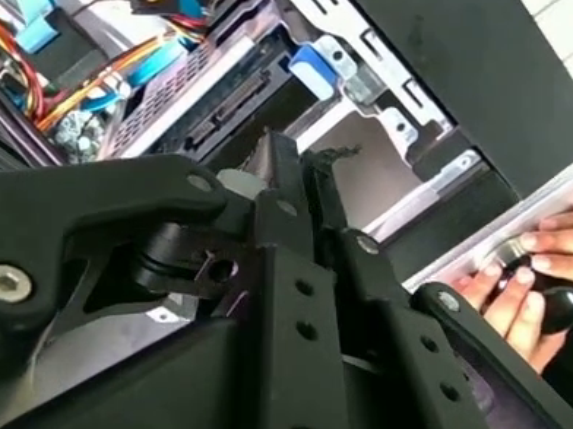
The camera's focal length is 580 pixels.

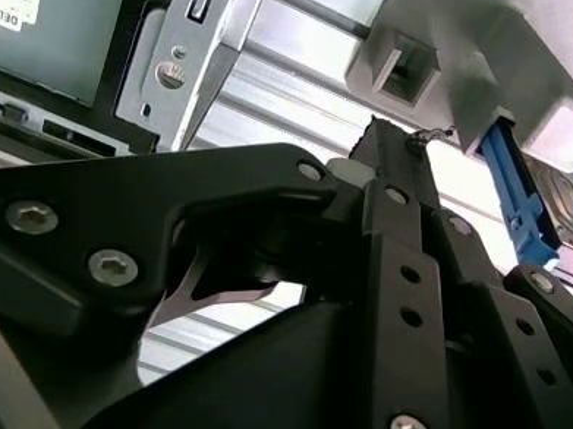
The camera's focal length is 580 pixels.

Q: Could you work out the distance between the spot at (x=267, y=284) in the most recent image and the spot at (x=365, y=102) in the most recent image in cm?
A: Measured point to point, the spot at (x=267, y=284) in the most recent image and the spot at (x=365, y=102) in the most recent image are 28.4 cm apart.
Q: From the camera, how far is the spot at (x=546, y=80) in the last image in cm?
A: Judging by eye, the spot at (x=546, y=80) in the last image is 23.1 cm from the camera.
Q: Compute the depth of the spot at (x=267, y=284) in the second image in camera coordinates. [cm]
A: The spot at (x=267, y=284) in the second image lies at roughly 11.2 cm from the camera.
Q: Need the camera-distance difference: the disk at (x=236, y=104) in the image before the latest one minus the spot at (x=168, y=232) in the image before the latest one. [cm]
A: Along the depth axis, the disk at (x=236, y=104) in the image before the latest one lies beyond the spot at (x=168, y=232) in the image before the latest one by 9.4 cm.
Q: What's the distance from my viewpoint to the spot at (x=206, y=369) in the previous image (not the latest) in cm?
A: The camera depth at the spot at (x=206, y=369) in the previous image (not the latest) is 7.8 cm.
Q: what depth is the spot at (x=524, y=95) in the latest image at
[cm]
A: The spot at (x=524, y=95) in the latest image appears at a camera distance of 24.5 cm.
